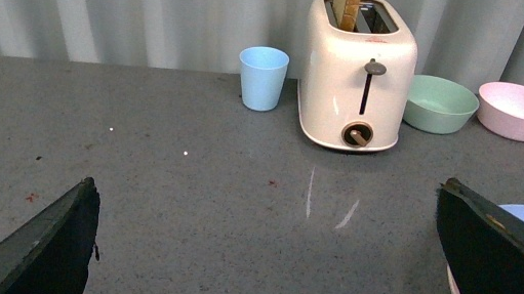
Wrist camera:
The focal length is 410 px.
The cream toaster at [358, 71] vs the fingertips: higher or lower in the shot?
In the shot, the cream toaster at [358, 71] appears higher than the fingertips.

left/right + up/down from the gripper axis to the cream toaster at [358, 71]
Go 14.6 centimeters right and 13.7 centimeters down.

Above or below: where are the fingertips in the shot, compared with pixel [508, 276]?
In the shot, the fingertips are above pixel [508, 276].

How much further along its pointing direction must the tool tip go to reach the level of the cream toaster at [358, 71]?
36.7 centimeters ahead.

